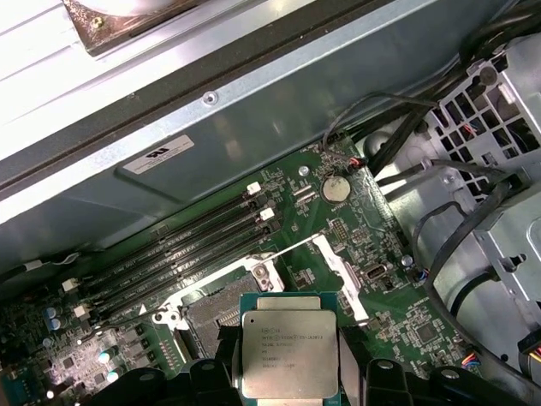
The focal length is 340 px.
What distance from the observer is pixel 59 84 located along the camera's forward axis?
0.944 ft

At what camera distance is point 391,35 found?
0.459 feet

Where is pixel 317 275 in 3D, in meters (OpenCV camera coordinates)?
(0.034, 0.053, 0.248)

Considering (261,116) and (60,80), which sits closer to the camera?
(261,116)

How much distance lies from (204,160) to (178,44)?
0.162 meters

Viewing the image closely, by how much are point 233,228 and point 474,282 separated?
18.4cm

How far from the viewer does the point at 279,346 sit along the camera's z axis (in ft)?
0.483

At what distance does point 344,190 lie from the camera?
251 mm

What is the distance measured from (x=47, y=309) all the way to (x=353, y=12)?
27.1 cm

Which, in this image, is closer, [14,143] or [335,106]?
[335,106]

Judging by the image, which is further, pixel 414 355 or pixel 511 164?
pixel 414 355

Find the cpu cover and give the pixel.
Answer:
(345, 275)

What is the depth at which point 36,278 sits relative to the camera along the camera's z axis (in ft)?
0.779

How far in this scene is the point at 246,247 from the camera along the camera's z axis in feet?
0.823

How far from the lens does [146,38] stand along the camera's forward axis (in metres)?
0.292

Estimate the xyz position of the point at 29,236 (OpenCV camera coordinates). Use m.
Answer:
(-0.118, 0.017, 0.164)

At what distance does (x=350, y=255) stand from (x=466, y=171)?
0.107 metres

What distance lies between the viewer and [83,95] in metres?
0.286
